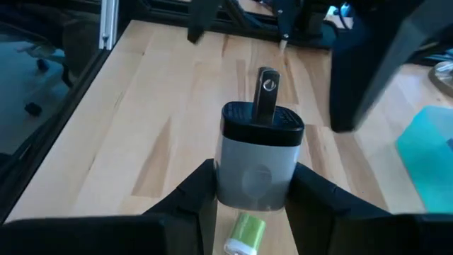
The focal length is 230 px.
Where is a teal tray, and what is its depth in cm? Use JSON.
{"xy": [428, 153], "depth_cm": 29.0}
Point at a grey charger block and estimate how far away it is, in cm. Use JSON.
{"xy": [256, 170], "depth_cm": 7.9}
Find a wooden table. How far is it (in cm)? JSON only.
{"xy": [141, 106], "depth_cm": 31.9}
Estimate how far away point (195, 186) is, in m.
0.075
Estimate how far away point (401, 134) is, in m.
0.365
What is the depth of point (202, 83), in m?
0.367
